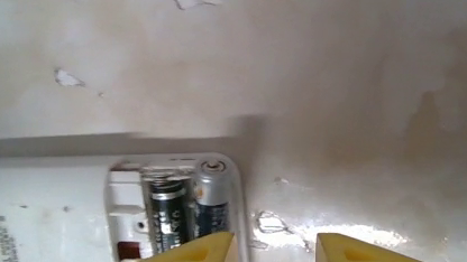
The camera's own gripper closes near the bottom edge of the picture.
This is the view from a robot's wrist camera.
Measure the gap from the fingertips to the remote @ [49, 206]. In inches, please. 3.1 in
